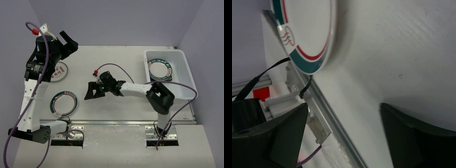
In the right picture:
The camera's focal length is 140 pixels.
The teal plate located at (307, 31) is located 15 centimetres from the end effector's fingertips.
